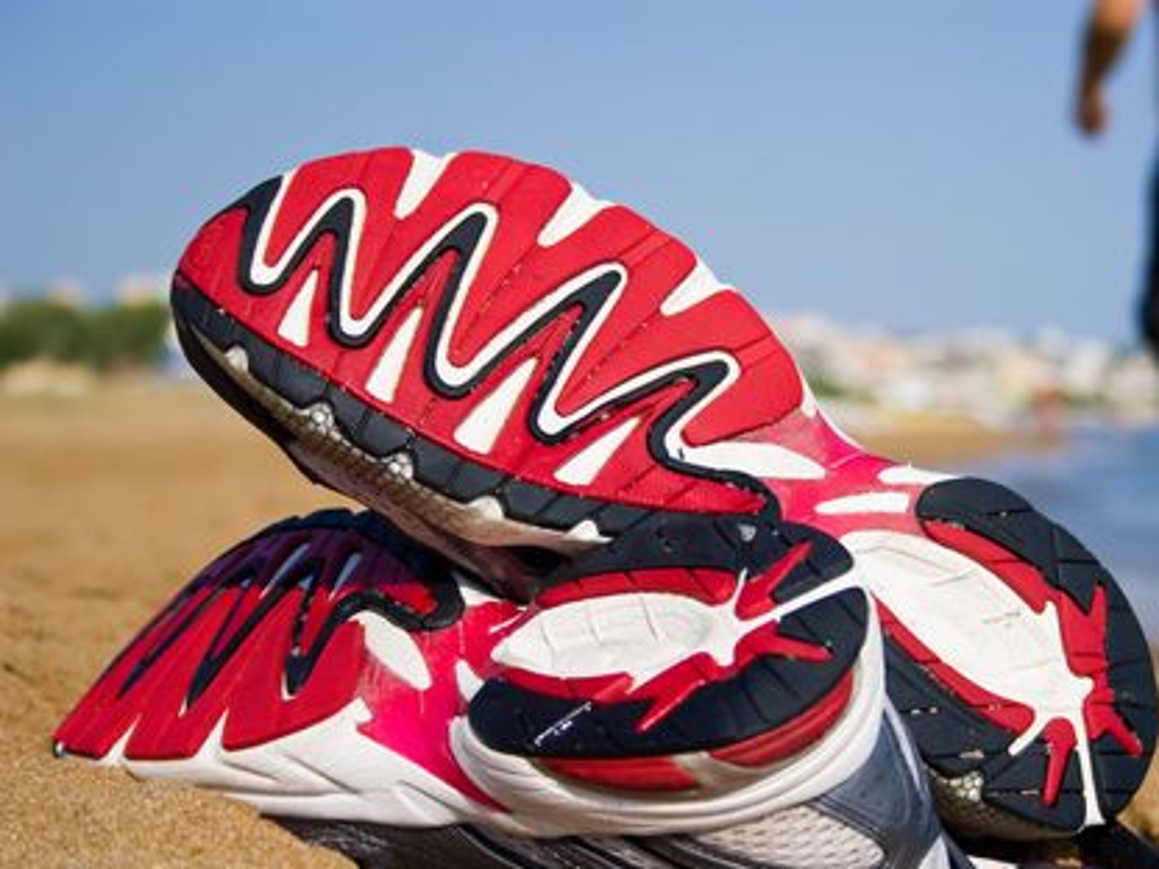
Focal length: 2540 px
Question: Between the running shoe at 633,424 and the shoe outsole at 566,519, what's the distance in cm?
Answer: 3.1 centimetres

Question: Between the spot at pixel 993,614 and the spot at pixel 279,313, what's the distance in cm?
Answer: 20.2 centimetres

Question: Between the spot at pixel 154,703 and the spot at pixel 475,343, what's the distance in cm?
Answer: 13.1 centimetres

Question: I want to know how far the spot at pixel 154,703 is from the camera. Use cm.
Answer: 68.1 centimetres

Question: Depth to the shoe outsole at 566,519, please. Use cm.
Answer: 65.6 centimetres

